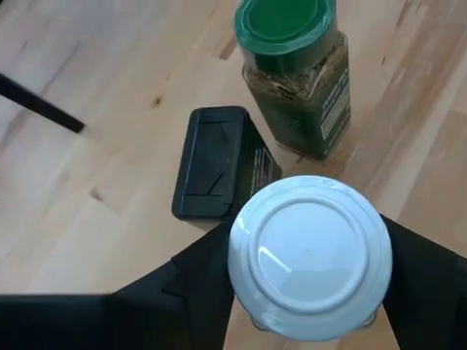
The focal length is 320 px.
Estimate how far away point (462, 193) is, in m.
0.191
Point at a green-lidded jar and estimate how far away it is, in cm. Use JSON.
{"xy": [292, 42], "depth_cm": 12.6}
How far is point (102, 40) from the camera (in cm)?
32.7
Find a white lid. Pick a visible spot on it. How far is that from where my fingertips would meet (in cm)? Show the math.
Where the fingertips would meet: at (299, 232), depth ≈ 11.0 cm
White lid: at (311, 257), depth ≈ 8.2 cm
Ahead = object depth - fingertip depth = 8.2 - 11.0 = -2.8 cm
Right of the fingertips ≈ 0.1 cm
Down from the fingertips ≈ 0.2 cm
Total distance = √(ahead² + right² + down²) = √((-2.8)² + 0.1² + 0.2²) = 2.8 cm
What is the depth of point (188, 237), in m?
0.227
